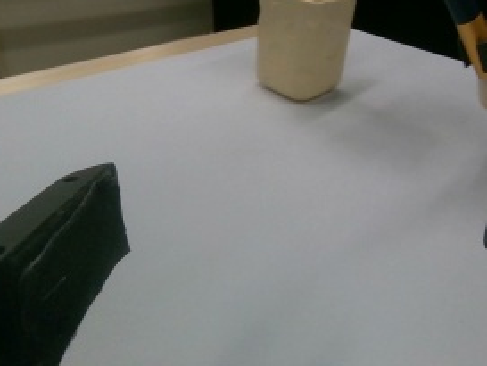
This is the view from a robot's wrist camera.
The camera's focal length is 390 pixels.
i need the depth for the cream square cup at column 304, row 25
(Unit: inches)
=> 14.9 in.
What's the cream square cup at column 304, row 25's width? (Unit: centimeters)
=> 9.9 cm.
